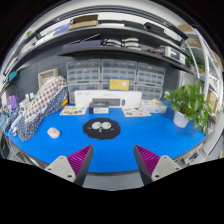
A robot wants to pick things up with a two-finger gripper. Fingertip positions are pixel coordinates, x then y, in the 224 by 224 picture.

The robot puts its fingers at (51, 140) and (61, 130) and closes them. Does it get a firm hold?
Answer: Yes

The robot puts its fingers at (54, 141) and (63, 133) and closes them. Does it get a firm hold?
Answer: No

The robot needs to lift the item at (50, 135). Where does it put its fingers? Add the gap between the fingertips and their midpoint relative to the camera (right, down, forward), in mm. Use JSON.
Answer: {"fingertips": [[49, 138], [60, 131]], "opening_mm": 84, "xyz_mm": [-318, 127, 397]}

